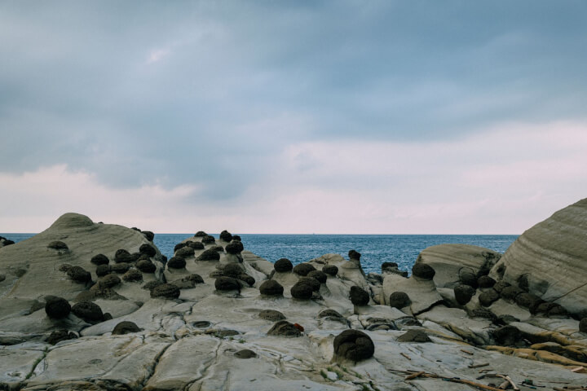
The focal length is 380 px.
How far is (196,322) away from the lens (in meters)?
10.3

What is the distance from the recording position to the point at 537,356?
8109 mm

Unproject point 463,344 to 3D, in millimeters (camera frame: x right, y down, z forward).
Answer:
(4070, 3562, 9031)

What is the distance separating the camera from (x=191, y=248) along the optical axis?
19203mm

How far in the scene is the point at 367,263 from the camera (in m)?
46.6

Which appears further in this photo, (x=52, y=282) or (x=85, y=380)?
(x=52, y=282)

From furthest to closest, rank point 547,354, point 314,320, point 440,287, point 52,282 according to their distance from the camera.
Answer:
point 440,287, point 52,282, point 314,320, point 547,354

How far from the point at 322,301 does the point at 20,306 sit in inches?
368

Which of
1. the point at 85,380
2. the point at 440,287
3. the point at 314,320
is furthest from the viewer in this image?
the point at 440,287

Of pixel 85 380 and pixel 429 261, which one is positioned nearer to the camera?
pixel 85 380

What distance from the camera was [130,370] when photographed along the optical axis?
6.50 meters

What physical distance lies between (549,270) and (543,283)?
0.56 meters

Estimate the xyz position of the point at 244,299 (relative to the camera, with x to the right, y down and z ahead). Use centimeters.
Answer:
(-164, 345, 1252)

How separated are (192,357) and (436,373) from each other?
4.46 m

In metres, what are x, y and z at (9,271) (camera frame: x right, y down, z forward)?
(-10.63, 2.85, 14.12)

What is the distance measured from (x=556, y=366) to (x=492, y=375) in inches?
69.4

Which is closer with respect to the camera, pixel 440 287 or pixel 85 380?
pixel 85 380

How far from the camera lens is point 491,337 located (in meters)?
10.5

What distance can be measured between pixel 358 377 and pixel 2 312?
10.4 m

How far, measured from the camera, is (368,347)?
734 centimetres

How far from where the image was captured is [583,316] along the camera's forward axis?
37.1 ft

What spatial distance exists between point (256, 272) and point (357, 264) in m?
5.23

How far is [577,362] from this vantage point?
25.1ft
